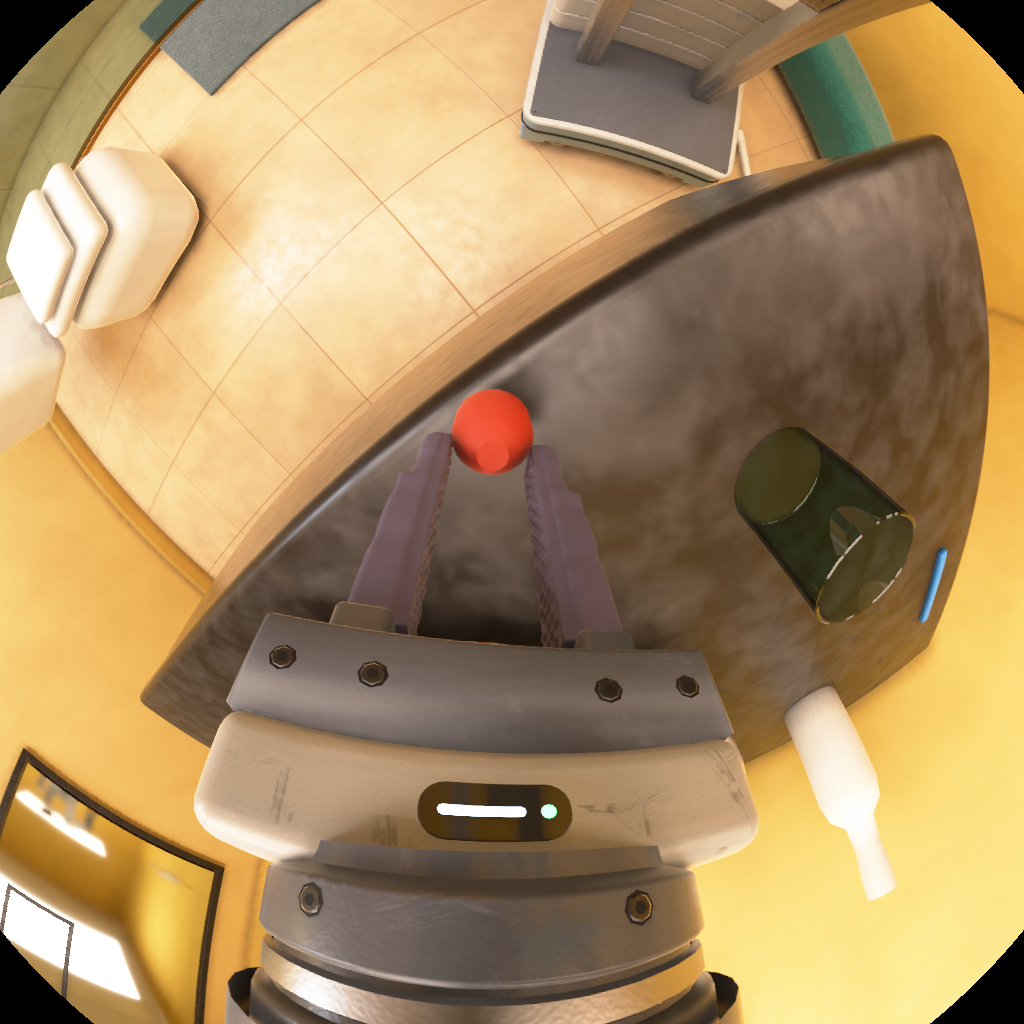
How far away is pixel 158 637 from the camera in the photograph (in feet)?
4.08

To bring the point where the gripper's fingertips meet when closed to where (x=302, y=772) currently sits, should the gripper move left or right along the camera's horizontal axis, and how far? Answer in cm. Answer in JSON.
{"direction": "left", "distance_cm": 1.7}

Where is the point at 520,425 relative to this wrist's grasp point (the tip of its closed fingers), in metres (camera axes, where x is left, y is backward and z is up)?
(-0.013, 0.014, 0.010)

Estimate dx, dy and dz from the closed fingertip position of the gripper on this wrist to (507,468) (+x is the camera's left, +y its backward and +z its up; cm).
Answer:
(-0.8, 1.3, -0.6)

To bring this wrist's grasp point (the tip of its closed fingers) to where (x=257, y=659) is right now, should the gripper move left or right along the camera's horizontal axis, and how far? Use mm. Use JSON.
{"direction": "left", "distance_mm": 30}

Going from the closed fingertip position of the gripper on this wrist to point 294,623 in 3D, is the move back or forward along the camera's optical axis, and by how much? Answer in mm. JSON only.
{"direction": "back", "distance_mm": 108}

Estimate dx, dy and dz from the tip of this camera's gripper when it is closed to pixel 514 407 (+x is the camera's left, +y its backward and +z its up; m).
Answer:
(-0.011, 0.013, 0.018)

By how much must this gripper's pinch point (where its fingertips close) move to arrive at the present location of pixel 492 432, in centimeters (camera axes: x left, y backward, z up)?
(-0.2, 2.2, 0.6)

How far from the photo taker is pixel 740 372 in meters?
0.18

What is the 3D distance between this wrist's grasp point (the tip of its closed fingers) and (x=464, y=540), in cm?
8.3

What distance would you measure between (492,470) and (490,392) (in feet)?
0.12

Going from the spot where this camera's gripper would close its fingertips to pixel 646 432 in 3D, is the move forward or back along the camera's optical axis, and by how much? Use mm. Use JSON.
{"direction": "forward", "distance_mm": 34}

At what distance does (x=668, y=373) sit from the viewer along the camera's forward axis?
0.599 feet

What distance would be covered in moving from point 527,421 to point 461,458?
31 mm

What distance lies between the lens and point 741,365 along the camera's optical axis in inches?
7.04

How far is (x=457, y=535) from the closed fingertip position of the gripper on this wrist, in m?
0.08

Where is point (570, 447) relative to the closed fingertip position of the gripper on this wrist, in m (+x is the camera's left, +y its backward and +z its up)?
(-0.040, -0.039, 0.010)

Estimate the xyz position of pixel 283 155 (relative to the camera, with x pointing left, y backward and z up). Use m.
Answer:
(0.701, -0.723, 1.093)

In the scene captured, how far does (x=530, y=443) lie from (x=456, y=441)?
0.03 m

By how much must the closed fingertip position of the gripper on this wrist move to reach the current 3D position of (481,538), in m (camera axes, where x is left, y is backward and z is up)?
(0.009, -0.069, -0.039)
